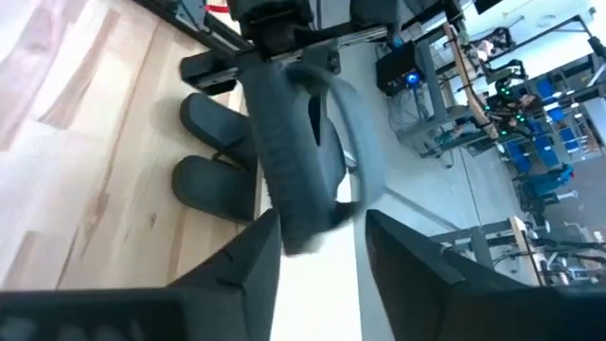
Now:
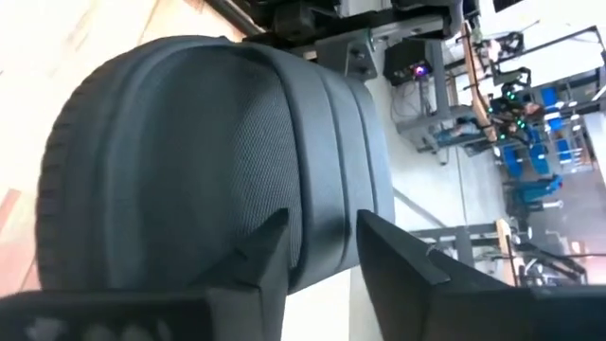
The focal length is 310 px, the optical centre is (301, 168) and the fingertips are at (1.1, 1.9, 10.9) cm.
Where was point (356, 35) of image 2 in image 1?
[327, 44]
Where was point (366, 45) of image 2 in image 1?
[337, 52]
